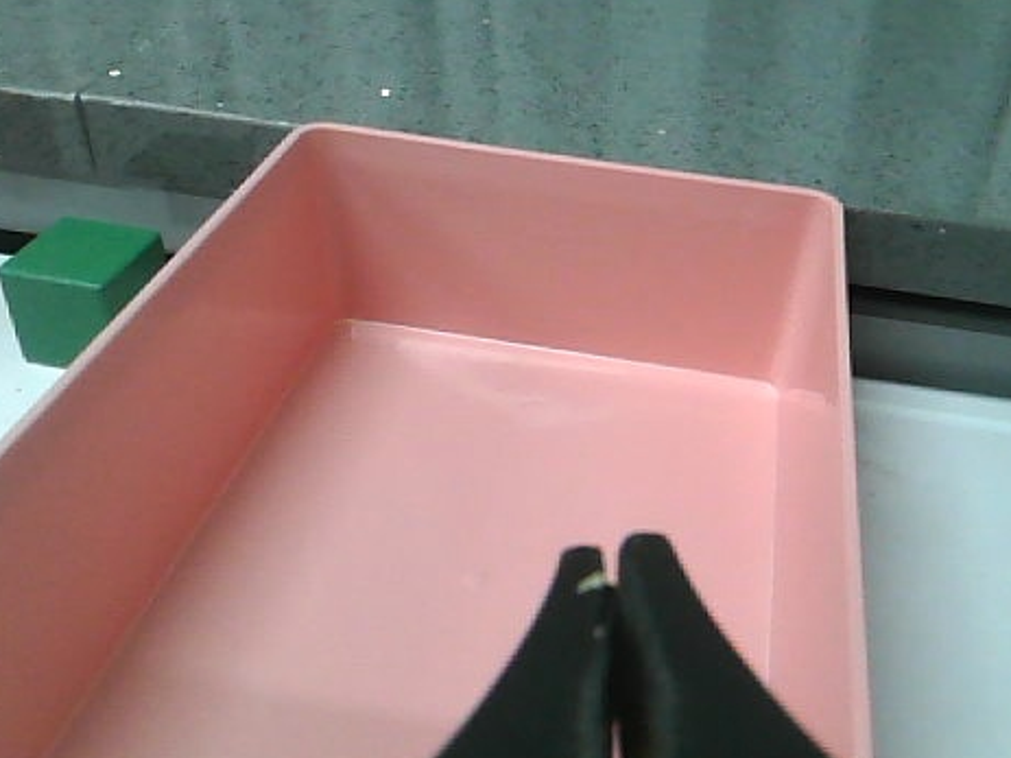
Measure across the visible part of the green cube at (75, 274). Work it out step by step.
Physical span ≈ 6.6 cm
Edges: (17, 333), (125, 225)
Span in the image = √((125 − 17)² + (333 − 225)²) = 153 px
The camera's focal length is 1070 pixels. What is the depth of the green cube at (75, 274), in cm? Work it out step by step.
Distance = focal length × physical span / span in the image = 1070 × 6.6 / 153 = 46.2 cm
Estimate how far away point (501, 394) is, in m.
0.485
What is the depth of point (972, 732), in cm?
36.8
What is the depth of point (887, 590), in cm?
41.6
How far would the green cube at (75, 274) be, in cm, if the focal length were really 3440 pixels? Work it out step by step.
Distance = focal length × physical span / span in the image = 3440 × 6.6 / 153 = 148.4 cm
